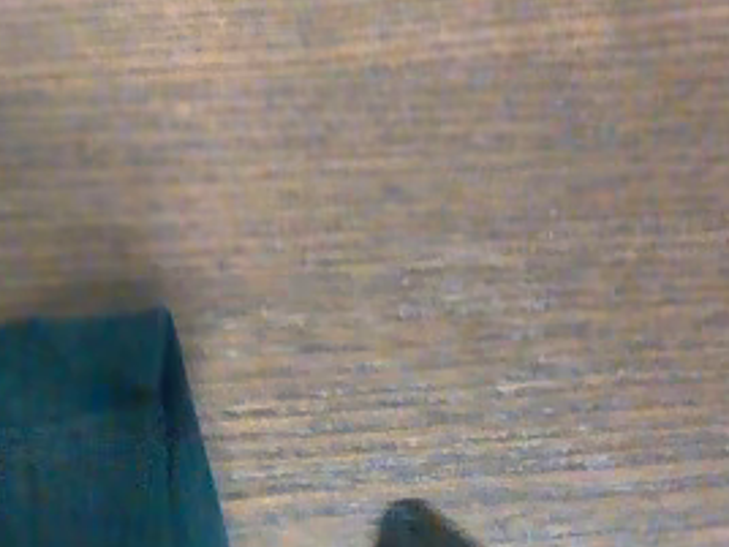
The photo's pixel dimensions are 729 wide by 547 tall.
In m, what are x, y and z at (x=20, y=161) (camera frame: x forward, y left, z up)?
(0.137, 0.056, 0.018)

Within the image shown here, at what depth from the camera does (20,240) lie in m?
0.135

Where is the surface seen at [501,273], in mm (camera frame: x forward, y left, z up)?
(156, -22, 0)

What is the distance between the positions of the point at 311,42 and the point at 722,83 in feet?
0.248

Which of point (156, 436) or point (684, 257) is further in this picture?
point (684, 257)

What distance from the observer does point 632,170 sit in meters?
0.167

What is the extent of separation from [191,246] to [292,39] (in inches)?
1.64

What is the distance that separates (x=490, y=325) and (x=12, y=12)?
0.318ft

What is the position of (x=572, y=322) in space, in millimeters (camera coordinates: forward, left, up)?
(158, -33, -8)

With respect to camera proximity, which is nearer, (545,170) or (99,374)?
(99,374)

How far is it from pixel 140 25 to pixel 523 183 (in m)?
0.072

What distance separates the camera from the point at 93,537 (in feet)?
0.426

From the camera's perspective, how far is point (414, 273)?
152 millimetres

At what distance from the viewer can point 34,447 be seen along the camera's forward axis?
12.9cm

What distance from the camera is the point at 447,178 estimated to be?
157 millimetres

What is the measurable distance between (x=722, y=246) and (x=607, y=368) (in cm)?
3.1

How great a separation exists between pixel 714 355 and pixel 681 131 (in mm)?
39

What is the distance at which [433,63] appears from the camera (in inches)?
6.32

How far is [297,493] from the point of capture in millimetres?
140

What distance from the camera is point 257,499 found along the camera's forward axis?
0.453 ft

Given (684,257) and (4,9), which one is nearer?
(4,9)
